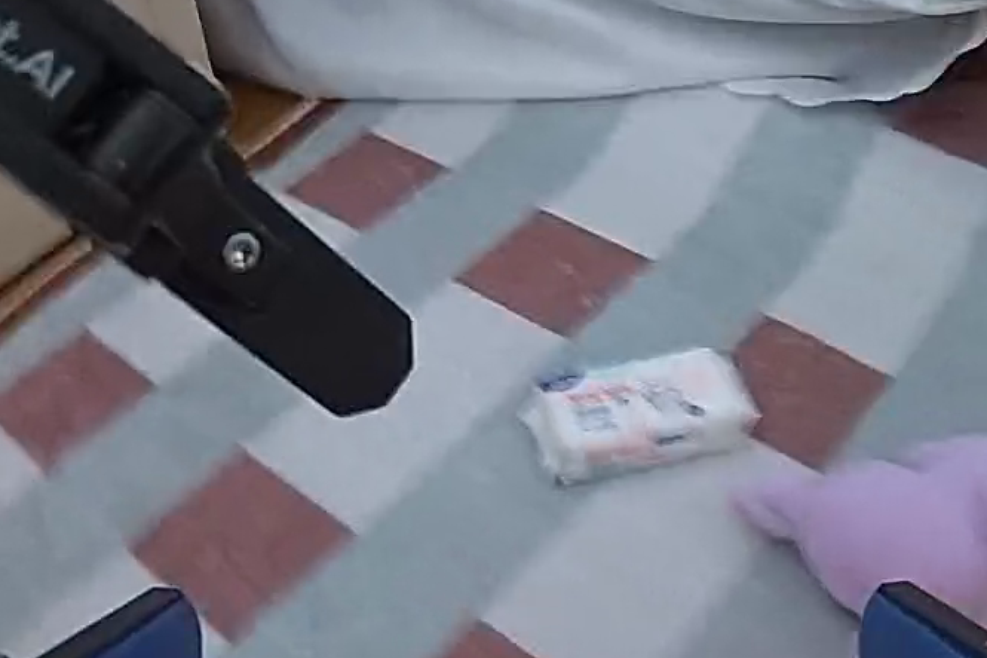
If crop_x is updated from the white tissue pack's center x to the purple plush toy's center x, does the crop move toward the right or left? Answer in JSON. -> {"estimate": "right"}
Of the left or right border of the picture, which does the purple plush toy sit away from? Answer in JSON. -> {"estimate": "left"}
